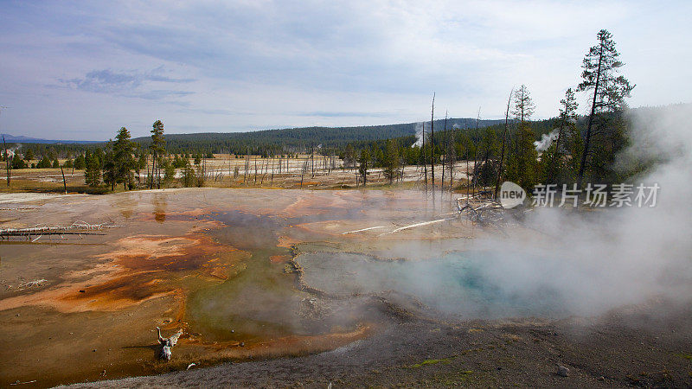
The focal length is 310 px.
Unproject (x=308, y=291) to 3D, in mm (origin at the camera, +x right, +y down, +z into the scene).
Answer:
(-1223, 3162, 10047)

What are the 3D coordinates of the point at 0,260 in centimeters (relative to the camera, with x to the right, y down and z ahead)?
(-1468, 281, 1313)

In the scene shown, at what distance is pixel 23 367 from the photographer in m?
6.56

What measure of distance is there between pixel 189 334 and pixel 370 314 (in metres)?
4.74

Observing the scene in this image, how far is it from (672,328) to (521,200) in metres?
16.4

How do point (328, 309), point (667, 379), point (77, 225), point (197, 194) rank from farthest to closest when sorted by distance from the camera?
point (197, 194)
point (77, 225)
point (328, 309)
point (667, 379)

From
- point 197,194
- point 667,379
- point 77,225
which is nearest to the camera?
point 667,379

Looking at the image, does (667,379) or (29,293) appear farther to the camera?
(29,293)

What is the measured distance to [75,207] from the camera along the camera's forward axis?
975 inches

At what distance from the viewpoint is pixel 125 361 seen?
677 centimetres

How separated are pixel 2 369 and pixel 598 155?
26.0 meters

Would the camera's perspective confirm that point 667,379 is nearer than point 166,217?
Yes

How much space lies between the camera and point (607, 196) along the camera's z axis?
19.5 metres

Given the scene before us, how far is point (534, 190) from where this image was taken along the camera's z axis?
2423cm

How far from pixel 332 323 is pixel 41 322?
7.92m

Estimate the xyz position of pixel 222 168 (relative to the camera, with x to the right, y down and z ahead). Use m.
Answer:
(-31.59, -6.54, 79.25)

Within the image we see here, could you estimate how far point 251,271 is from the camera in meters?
12.1

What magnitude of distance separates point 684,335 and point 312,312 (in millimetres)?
8486

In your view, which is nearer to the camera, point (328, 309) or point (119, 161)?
point (328, 309)

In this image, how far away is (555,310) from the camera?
829 cm

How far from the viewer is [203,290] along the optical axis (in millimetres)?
10492

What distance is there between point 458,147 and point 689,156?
5104 cm

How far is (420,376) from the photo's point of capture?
5.52 meters
